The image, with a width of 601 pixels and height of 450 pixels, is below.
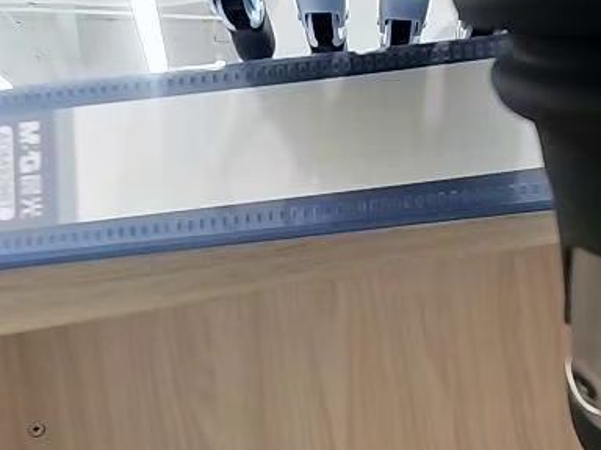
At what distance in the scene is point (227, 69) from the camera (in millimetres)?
124

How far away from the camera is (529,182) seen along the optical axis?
0.115 metres

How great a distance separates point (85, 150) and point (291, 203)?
0.157ft

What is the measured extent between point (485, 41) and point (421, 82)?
0.022 m

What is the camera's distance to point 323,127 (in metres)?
0.118

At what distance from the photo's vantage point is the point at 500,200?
0.116 metres

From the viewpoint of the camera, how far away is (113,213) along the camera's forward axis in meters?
0.120

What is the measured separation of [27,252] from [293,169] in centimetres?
6.2

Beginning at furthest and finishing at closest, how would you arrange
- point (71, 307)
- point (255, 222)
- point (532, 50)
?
point (71, 307), point (255, 222), point (532, 50)

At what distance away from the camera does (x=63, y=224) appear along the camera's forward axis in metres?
0.120

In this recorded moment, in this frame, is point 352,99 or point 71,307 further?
point 71,307

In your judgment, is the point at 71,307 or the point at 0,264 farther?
the point at 71,307

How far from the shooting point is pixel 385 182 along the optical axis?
113 mm

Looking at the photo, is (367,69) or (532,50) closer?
(532,50)

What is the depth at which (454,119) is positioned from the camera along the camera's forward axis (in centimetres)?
11.9

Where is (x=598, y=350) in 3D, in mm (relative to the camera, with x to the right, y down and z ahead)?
(47, 20, 73)

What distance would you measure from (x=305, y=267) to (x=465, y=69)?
2.85 inches

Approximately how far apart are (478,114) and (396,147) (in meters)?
0.024

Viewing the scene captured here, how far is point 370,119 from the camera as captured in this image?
11.9 cm

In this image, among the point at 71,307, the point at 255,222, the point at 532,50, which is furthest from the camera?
the point at 71,307

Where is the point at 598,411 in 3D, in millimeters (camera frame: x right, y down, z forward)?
(51, 32, 80)

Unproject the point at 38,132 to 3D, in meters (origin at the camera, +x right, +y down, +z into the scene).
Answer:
(-0.056, -0.020, 0.116)

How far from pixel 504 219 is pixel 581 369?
60 mm
